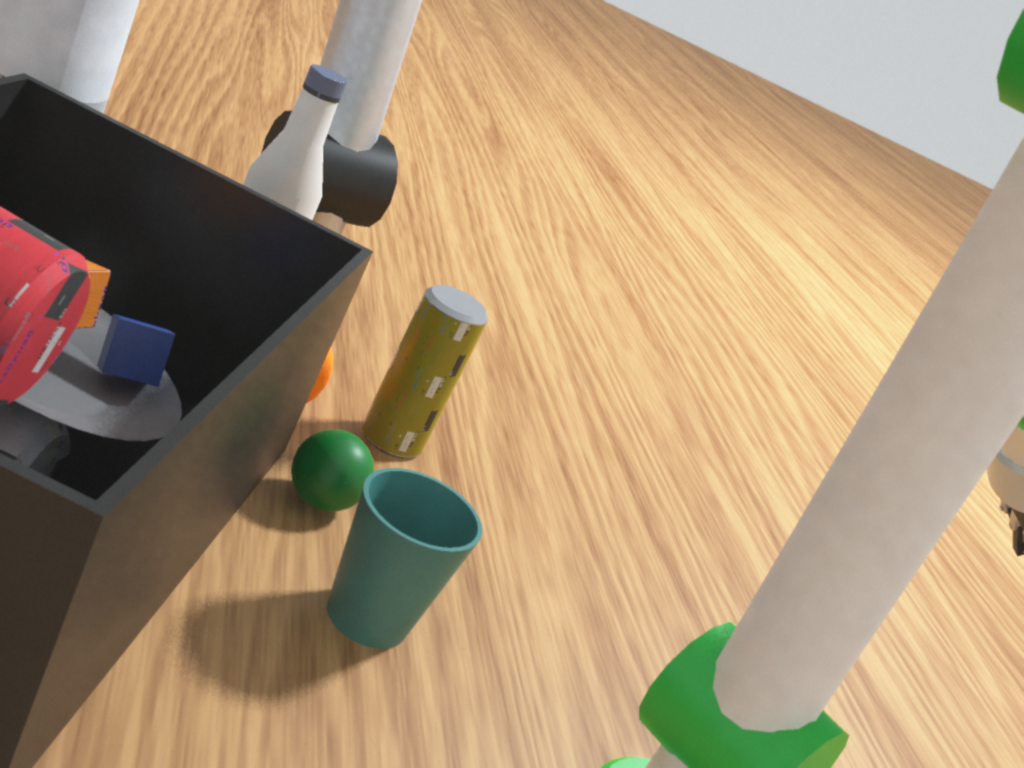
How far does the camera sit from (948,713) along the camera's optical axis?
37.38 inches

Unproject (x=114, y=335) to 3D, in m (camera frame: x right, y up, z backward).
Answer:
(-0.229, 0.028, -0.660)

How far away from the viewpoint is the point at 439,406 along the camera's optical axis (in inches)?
34.89

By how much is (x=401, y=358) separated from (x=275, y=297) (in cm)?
12.2

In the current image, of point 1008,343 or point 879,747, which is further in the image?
point 879,747

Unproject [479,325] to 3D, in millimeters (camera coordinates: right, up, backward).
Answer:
(-24, 44, -856)

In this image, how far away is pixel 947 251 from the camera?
3.257m

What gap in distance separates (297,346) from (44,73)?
29.9 centimetres

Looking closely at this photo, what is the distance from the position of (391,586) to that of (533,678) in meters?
0.134

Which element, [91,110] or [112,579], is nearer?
[112,579]

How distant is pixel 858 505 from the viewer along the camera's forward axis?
1.625 feet

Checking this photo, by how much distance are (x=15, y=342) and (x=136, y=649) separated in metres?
0.191

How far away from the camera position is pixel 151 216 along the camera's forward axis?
0.779 metres

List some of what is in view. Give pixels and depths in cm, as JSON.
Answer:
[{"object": "ball", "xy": [331, 469], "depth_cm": 76.2}, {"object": "cup", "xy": [396, 563], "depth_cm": 65.7}]

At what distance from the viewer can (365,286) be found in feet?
3.818

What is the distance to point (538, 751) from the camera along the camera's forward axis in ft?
2.241

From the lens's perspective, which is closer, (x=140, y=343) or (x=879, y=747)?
(x=140, y=343)

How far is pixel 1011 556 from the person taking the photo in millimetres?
1341
